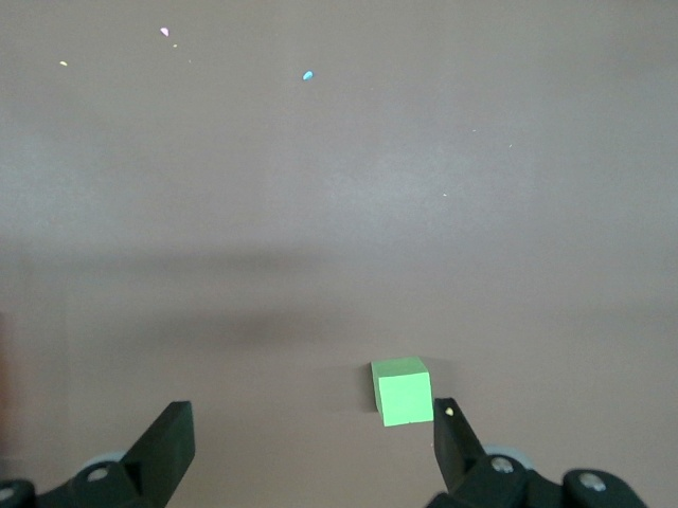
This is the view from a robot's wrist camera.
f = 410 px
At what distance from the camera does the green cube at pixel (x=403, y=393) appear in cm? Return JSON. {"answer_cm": 47.4}
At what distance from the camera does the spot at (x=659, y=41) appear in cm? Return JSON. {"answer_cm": 50.2}
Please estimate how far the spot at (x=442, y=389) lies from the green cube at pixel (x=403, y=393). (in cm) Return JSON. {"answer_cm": 8.6}
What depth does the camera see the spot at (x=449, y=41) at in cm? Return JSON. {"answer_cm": 49.3}
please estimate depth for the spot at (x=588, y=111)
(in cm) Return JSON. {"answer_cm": 50.7}
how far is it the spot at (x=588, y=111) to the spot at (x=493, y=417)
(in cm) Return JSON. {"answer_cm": 41.0}
